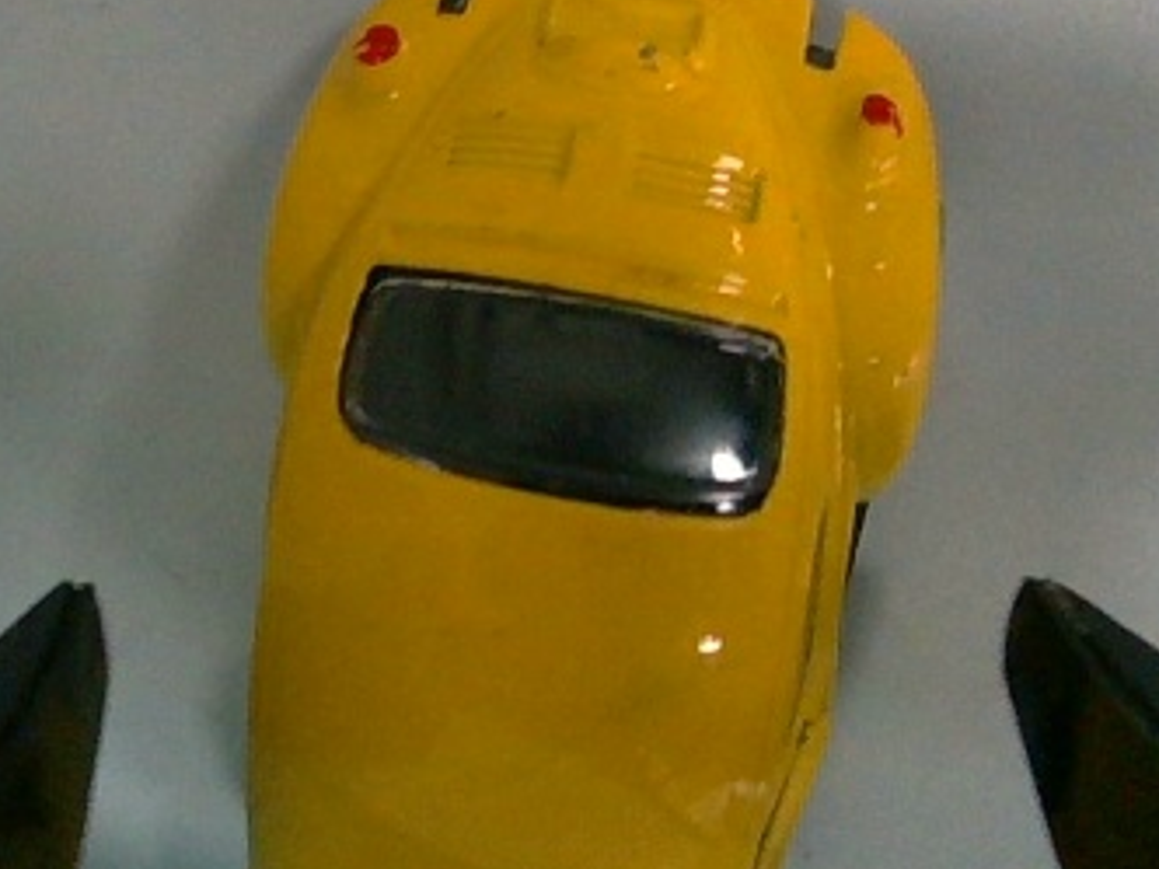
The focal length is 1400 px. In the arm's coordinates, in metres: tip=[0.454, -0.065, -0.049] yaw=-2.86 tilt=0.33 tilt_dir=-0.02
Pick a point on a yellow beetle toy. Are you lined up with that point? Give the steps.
Yellow beetle toy: pixel (563, 560)
Spot straight below the gripper: (529, 592)
Error right in the image ≈ 0.005 m
Error up in the image ≈ 0.014 m
Image right, in the arm's axes = (cos(yaw), sin(yaw)) = (cos(-2.86), sin(-2.86)) = (-0.961, -0.278)
Image up, in the arm's axes = (-sin(yaw), cos(yaw)) = (0.278, -0.961)
Move = error right × image right + error up × image up = 0.005 × (-0.961, -0.278) + 0.014 × (0.278, -0.961) = (-0.001, -0.015) m
Target = tip + move = (0.454, -0.065) + (-0.001, -0.015) = (0.453, -0.080) m
Distance to move = √((-0.001)² + (-0.015)²) = 0.015 m
Lined up (within 0.02 m)? 0.015 < 0.02, so yes
